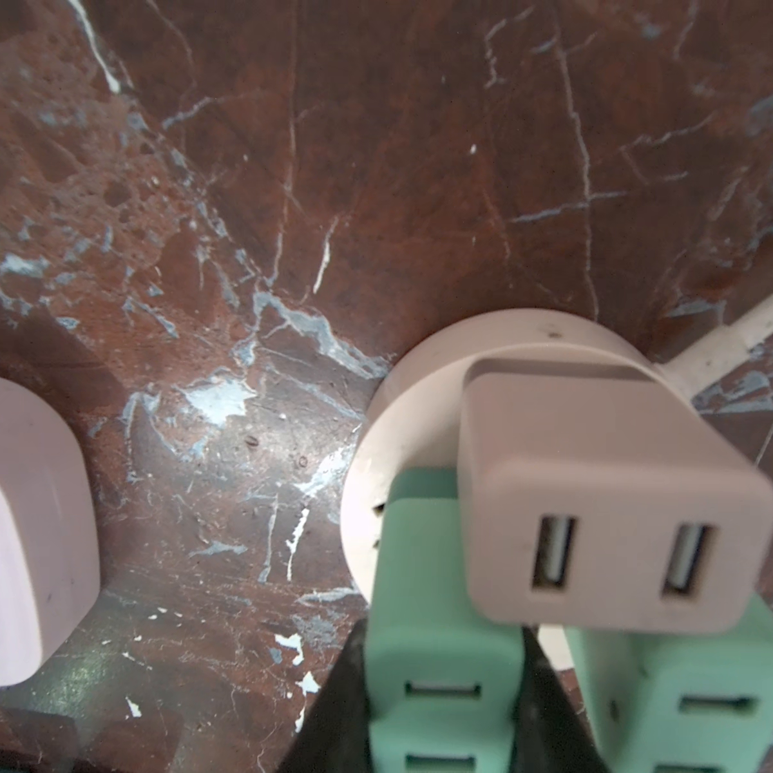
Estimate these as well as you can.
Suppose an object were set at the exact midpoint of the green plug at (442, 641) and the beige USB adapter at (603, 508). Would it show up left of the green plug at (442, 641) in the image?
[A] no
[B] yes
[A]
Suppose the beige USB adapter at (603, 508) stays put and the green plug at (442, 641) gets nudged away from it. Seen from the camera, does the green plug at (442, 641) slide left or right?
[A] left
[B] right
[A]
